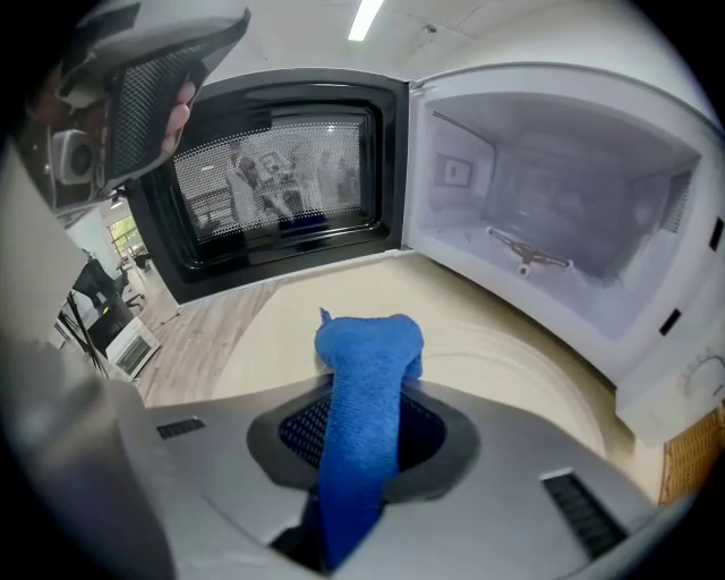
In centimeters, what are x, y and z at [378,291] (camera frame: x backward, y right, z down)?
(-20.7, 1.7, 0.2)

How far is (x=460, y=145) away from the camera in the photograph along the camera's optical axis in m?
0.229

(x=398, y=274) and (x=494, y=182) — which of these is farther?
(x=494, y=182)

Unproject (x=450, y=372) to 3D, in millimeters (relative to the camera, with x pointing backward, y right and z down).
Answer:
(-123, 69, 67)

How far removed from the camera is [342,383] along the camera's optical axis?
81mm

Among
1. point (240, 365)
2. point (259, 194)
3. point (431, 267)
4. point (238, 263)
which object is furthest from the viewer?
point (431, 267)

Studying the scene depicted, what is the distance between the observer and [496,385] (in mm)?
107

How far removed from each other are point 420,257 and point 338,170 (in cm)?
18.0

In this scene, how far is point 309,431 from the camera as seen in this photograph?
6.6cm

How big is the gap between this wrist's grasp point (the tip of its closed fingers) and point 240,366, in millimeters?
110

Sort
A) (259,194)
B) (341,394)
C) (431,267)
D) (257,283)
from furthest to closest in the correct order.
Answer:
(431,267), (257,283), (259,194), (341,394)

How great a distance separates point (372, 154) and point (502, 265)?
20.9 centimetres

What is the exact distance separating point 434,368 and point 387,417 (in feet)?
0.230

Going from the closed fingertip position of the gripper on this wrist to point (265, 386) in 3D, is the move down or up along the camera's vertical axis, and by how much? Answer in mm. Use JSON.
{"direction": "down", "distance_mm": 25}

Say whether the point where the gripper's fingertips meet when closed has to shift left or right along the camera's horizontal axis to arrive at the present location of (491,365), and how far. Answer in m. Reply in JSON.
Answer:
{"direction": "right", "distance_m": 0.116}

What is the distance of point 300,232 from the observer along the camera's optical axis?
0.661 feet

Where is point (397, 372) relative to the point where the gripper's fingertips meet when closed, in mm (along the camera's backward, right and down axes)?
(20, 24, -9)

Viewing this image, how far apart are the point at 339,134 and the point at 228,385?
0.280 meters

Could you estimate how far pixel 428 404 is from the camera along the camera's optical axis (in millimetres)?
67

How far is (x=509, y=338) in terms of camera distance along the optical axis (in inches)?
5.54

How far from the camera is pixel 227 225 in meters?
0.163

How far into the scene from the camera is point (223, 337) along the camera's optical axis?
0.151 m

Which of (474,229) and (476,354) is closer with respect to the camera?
(476,354)

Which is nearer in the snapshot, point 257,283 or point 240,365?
point 240,365

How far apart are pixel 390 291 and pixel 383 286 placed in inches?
0.55

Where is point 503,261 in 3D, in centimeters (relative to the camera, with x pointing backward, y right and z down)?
(-18.5, 17.9, -3.8)

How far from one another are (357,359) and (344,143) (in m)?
0.225
